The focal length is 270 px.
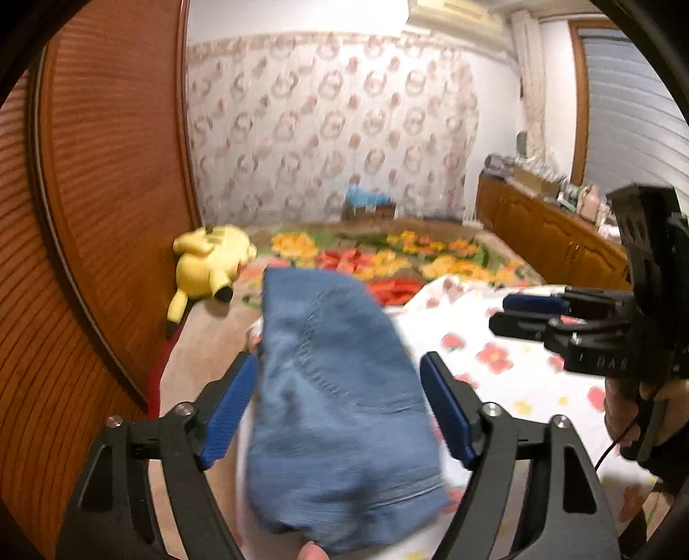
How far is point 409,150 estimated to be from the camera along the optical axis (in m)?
1.80

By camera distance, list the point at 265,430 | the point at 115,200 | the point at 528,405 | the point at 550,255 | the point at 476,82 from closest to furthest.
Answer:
the point at 265,430 < the point at 528,405 < the point at 115,200 < the point at 550,255 < the point at 476,82

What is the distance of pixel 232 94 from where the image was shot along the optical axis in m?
1.41

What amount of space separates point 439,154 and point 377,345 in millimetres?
2081

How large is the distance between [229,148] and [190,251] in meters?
1.29

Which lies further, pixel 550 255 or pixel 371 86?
pixel 371 86

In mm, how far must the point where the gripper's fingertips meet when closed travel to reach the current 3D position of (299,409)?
70

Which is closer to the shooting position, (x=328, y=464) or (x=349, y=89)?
(x=328, y=464)

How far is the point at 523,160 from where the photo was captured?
152.6cm

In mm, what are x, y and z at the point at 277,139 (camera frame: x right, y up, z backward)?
(-427, 1059, -1658)

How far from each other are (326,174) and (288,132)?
426 millimetres

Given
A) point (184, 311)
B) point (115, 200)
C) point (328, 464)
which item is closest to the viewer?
point (328, 464)

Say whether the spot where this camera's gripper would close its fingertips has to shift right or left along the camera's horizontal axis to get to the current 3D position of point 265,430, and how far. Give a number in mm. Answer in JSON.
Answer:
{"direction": "left", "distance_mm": 50}

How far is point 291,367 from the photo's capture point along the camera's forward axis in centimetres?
20.7

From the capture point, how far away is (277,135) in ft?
5.39

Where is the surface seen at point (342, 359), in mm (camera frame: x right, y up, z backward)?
(4, -60, -224)

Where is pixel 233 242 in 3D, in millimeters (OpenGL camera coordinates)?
(-382, 170, -917)

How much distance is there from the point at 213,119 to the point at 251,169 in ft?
1.66

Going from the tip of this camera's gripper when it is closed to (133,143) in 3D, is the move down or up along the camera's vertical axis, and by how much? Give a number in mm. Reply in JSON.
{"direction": "up", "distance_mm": 440}

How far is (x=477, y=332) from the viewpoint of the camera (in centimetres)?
33.8

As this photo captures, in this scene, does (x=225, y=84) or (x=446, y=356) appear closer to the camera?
(x=446, y=356)

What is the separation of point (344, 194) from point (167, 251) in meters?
1.47

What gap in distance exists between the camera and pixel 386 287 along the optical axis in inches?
34.63

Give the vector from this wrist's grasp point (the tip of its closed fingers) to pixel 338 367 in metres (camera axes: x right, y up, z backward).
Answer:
(0.001, -0.031, -0.086)

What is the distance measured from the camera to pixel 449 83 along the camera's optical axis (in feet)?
4.90

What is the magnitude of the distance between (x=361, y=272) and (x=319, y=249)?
0.800 feet

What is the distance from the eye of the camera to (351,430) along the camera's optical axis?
0.522 feet
